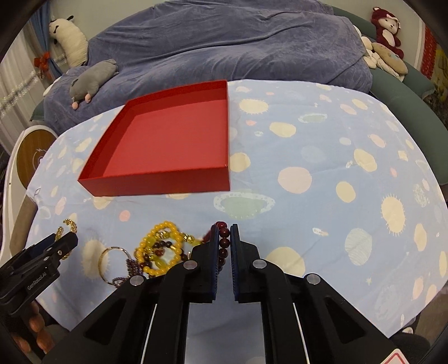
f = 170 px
- lens-to-spot at pixel (339, 256) distance (inches): 6.1
- depth of the spot at pixel (324, 243) (inches): 6.7
- range to the empty red box @ (168, 140) (inches): 11.5
- the spot at pixel (222, 271) or the spot at pixel (168, 131) nearer camera: spot at pixel (222, 271)
